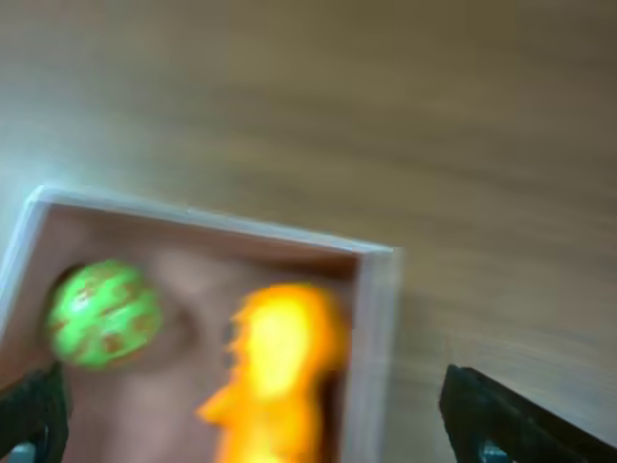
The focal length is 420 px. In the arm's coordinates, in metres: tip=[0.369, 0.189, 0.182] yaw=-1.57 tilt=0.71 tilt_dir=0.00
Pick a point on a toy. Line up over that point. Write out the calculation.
Toy: at (282, 354)
Spot straight below the gripper: (267, 365)
Error right in the picture ≈ 0.009 m
Error up in the picture ≈ 0.006 m
Picture right, in the arm's axes = (cos(yaw), sin(yaw)) = (cos(-1.57), sin(-1.57)) = (0.001, -1.000)
Picture up, in the arm's axes = (-sin(yaw), cos(yaw)) = (1.000, 0.001)
Move = error right * picture right + error up * picture up = 0.009 * (0.001, -1.000) + 0.006 * (1.000, 0.001) = (0.006, -0.009) m
Goal = tip + move = (0.369, 0.189) + (0.006, -0.009) = (0.375, 0.180) m
Length of the move = sqrt(0.006^2 + (-0.009)^2) = 0.011 m
Lined up to begin with (within 0.02 m)? 0.011 < 0.02, so yes
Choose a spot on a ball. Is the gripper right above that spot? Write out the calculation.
Ball: at (104, 313)
Spot straight below the gripper: (267, 365)
Error right in the picture ≈ -0.093 m
Error up in the picture ≈ 0.028 m
Picture right, in the arm's axes = (cos(yaw), sin(yaw)) = (cos(-1.57), sin(-1.57)) = (0.001, -1.000)
Picture up, in the arm's axes = (-sin(yaw), cos(yaw)) = (1.000, 0.001)
Move = error right * picture right + error up * picture up = -0.093 * (0.001, -1.000) + 0.028 * (1.000, 0.001) = (0.028, 0.093) m
Goal = tip + move = (0.369, 0.189) + (0.028, 0.093) = (0.397, 0.282) m
Length of the move = sqrt(0.028^2 + 0.093^2) = 0.097 m
Lined up (within 0.02 m)? 0.097 >= 0.02, so no
